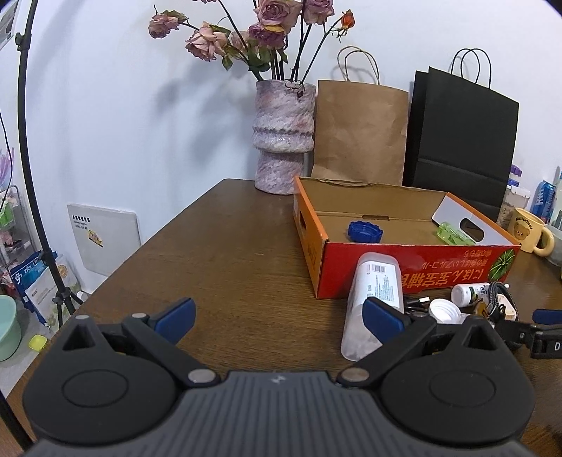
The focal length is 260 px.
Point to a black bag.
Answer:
[460,141]

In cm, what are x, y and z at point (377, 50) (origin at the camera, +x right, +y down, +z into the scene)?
(22.8, -43.0, 47.1)

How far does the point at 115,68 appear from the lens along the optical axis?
0.576 meters

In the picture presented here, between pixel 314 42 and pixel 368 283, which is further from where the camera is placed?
pixel 314 42

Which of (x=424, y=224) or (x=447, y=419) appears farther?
(x=424, y=224)

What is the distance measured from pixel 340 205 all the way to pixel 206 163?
0.401 meters

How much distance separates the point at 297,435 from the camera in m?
0.040

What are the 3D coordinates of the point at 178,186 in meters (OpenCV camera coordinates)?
(-0.296, -0.141, 0.725)

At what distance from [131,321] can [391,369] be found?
90 millimetres

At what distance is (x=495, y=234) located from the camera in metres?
0.327

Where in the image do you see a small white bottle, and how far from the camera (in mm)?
[469, 294], 242 mm

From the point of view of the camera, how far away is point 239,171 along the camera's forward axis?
0.671m

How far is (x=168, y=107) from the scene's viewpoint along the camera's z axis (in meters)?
0.621

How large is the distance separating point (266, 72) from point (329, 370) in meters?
0.552

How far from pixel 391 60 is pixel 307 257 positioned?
51.8 centimetres

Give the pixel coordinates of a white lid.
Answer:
(444, 311)

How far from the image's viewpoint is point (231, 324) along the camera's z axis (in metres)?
0.232

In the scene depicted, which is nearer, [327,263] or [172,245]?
[327,263]

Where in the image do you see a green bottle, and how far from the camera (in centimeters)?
(453, 234), 38.5 centimeters

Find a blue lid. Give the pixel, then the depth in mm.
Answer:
(364, 232), 378 mm

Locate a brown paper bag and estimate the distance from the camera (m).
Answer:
(358, 134), 0.514 m

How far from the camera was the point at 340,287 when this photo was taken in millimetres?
264

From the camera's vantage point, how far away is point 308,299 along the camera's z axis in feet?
0.891
